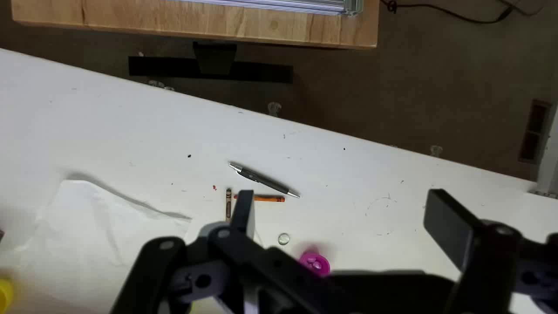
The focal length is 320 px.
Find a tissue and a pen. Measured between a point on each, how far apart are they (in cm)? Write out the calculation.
Tissue: pixel (95, 244), depth ~ 51.7 cm
Pen: pixel (263, 180), depth ~ 55.0 cm
Gap in the image plane ~ 28.8 cm
Depth gap = 55.0 - 51.7 = 3.3 cm
Total distance = sqrt(gap in the image plane**2 + depth gap**2) = sqrt(28.8**2 + 3.3**2) = 29.0 cm
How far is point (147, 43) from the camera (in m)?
1.312
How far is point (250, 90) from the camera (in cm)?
132.8
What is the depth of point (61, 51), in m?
1.261
